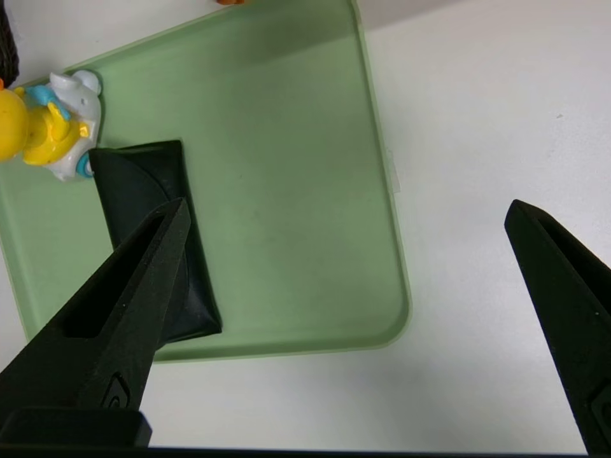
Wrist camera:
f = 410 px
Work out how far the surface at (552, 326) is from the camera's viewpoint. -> It's roughly 9.1 cm from the lens.
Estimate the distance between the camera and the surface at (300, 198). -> Approximately 31.6 cm.
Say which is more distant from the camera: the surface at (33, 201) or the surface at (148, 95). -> The surface at (33, 201), by depth.
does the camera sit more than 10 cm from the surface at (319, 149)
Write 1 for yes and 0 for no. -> 1
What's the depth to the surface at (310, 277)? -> Maybe 32.3 cm.
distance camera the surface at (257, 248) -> Roughly 33.3 cm from the viewpoint.
